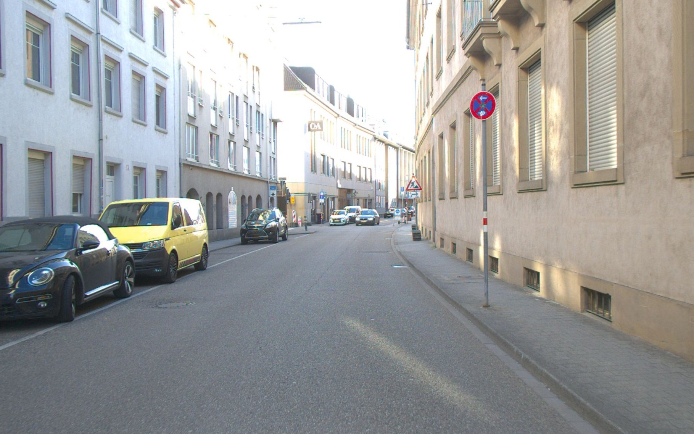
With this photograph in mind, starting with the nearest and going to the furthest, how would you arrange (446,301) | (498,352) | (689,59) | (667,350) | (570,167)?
(689,59) < (667,350) < (498,352) < (570,167) < (446,301)

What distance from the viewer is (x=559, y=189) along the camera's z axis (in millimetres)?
9535

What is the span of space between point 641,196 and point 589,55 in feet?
8.46

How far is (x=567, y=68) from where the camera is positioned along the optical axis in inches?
358

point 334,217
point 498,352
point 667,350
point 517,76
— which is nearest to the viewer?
point 667,350

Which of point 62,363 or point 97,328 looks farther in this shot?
point 97,328

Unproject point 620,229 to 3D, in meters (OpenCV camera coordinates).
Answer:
(3.31, 0.14, 7.43)

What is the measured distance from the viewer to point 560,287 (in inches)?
376

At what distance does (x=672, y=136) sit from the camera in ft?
20.4

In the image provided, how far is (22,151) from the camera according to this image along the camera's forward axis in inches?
560

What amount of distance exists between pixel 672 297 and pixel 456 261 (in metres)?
11.4

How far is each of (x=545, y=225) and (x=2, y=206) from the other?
1128cm

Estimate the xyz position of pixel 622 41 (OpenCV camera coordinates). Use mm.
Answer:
(3268, -1978, 7264)

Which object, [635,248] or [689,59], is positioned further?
[635,248]

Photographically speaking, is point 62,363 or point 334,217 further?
point 334,217

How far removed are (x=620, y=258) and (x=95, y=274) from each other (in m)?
7.67

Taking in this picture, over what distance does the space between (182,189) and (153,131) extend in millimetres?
3747

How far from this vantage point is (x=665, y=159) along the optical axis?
6378mm

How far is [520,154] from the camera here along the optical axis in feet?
37.7

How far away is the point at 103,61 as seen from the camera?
18.6 m

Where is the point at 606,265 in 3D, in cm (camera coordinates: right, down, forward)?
(332, 60, 789)

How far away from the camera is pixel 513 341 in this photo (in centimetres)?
709

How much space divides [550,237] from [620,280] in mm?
2520
